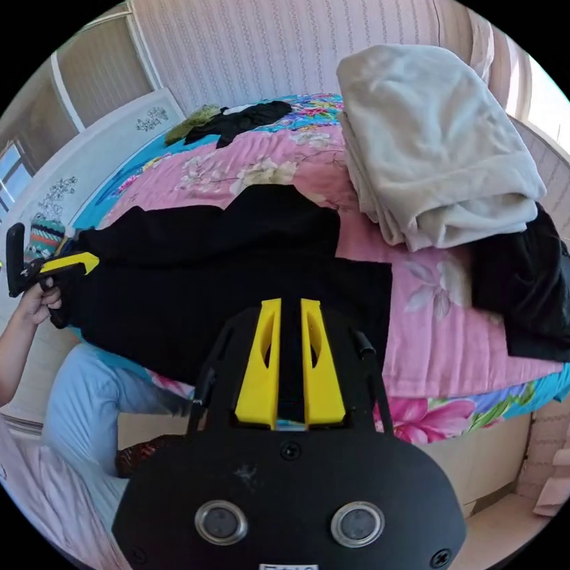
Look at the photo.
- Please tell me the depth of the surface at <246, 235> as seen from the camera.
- Roughly 33.8 centimeters from the viewpoint.
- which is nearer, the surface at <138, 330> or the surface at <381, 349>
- the surface at <381, 349>
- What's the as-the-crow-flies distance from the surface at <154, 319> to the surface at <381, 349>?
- That's roughly 43.3 centimeters.
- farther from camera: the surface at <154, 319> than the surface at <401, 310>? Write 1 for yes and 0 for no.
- 1
